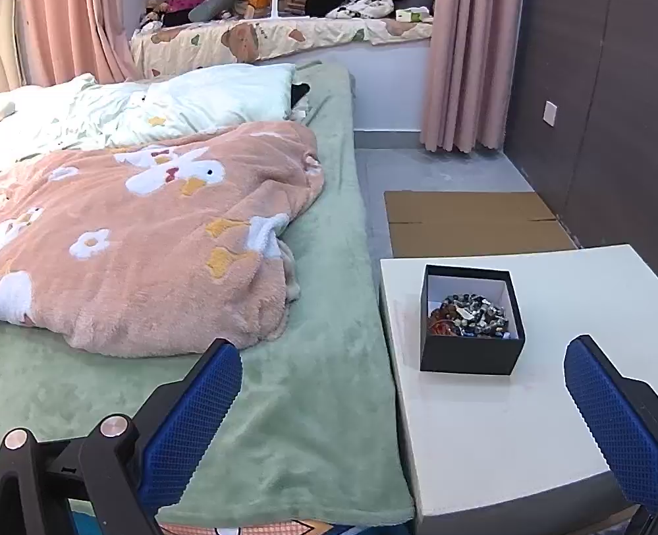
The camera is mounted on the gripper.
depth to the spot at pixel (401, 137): 6.5 ft
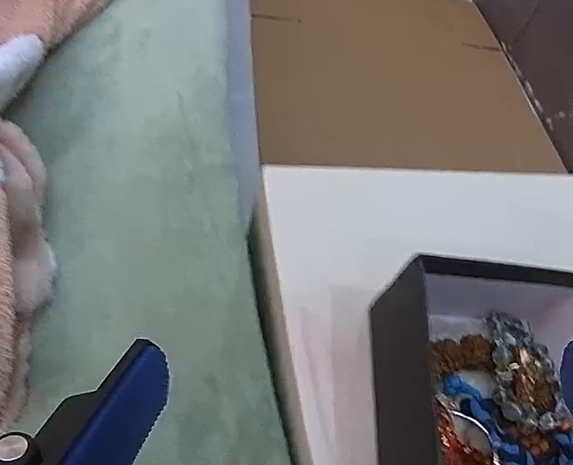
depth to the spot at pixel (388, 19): 3.9 ft
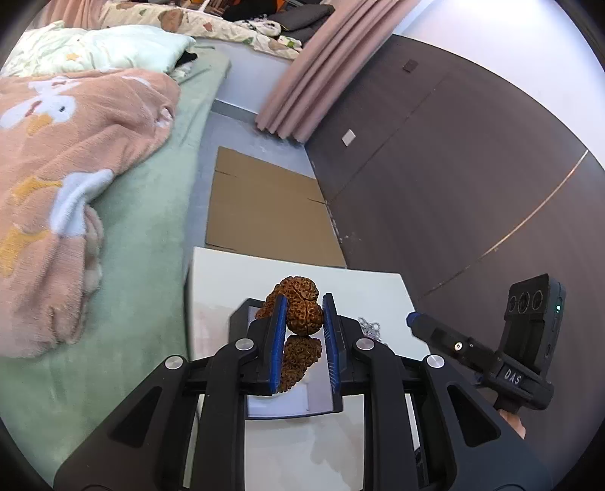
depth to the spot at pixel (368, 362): 0.2 ft
